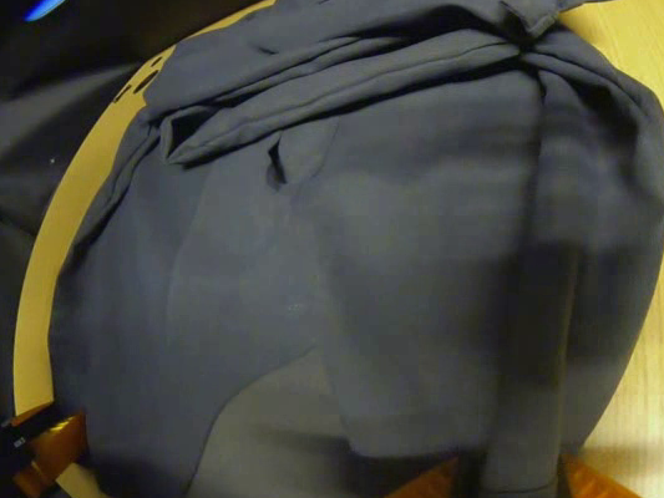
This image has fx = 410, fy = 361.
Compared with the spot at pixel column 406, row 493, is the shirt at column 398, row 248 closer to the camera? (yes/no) no
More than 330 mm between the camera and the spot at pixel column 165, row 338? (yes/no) no
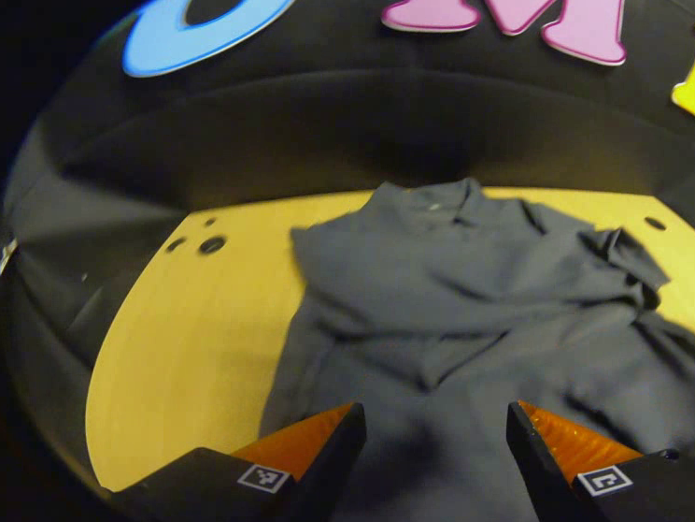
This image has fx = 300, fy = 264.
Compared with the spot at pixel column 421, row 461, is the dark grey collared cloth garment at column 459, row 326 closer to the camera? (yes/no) no
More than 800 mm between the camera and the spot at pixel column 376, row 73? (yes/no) no
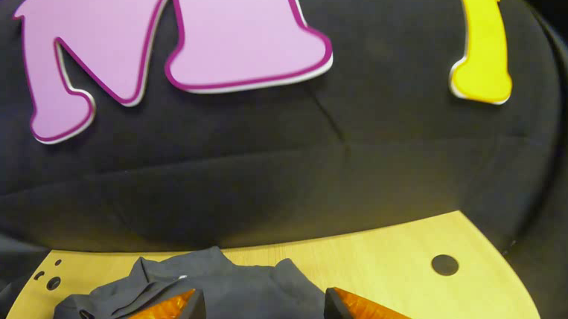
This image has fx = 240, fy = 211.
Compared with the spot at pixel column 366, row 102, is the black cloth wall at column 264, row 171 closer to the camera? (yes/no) no
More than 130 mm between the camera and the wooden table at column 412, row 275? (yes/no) yes
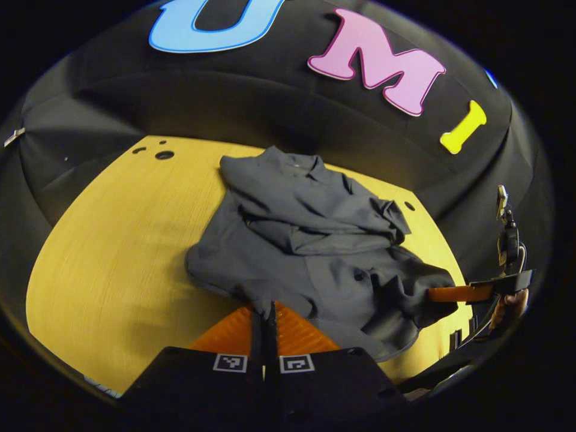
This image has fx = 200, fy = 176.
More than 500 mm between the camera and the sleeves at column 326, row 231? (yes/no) no
